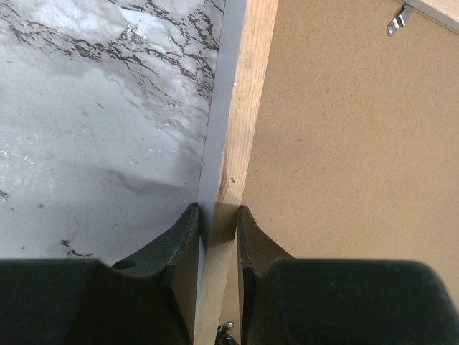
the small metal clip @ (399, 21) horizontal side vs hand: right
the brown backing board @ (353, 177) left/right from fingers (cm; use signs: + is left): -9
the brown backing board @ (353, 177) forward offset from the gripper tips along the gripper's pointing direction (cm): 5
